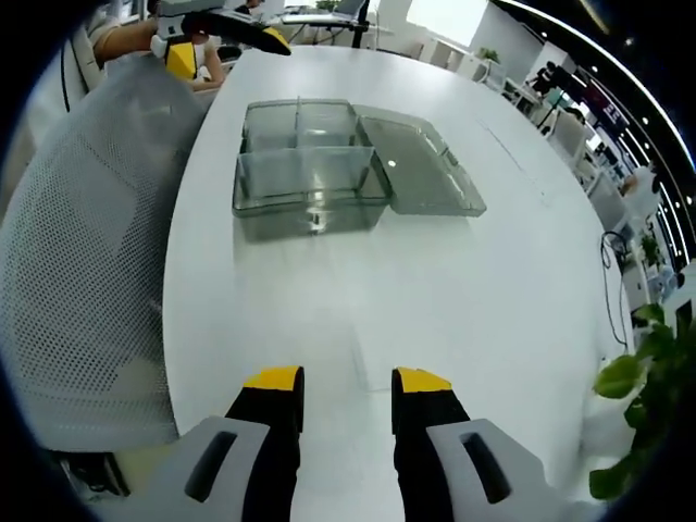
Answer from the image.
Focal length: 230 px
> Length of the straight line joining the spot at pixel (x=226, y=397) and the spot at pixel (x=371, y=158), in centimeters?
22.0 cm
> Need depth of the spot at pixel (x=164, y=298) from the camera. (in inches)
5.6 in
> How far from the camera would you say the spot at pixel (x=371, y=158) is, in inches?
7.2 in
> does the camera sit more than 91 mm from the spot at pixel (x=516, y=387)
yep
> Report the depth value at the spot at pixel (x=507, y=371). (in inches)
6.6 in
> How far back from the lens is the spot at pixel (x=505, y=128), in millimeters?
442 mm
